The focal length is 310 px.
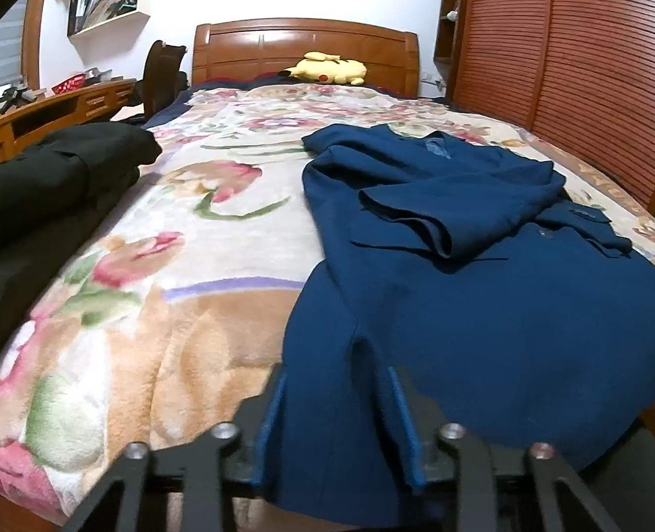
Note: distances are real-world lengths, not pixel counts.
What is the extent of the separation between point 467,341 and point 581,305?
109 mm

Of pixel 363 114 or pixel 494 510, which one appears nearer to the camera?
pixel 494 510

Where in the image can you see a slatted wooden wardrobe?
[593, 72]

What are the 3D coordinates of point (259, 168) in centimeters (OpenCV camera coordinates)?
(-9.2, -13.3, 39.6)

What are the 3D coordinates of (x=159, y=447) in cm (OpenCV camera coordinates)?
(-6.8, 7.0, 9.3)

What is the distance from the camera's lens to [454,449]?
61 millimetres

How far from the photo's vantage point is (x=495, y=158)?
52.2 cm

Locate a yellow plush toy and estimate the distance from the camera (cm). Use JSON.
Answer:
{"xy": [324, 67], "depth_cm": 147.0}

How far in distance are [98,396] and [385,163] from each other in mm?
345

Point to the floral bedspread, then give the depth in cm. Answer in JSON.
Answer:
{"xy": [204, 242], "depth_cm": 22.6}

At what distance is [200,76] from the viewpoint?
1.50 meters

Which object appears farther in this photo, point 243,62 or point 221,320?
point 243,62

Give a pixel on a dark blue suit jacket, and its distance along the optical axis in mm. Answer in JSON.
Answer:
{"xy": [468, 287], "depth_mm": 178}

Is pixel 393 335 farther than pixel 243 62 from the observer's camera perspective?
No

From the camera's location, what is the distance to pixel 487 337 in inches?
5.50

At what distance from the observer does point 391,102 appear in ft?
4.48

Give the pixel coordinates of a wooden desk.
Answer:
[20,122]

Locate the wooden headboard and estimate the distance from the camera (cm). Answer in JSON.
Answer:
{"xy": [304, 48], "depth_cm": 155.1}

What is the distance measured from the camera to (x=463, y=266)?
198 millimetres

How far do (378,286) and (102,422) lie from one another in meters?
0.15

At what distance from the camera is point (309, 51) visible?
1563mm

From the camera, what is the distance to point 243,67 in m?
1.53

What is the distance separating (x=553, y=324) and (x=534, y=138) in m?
0.95
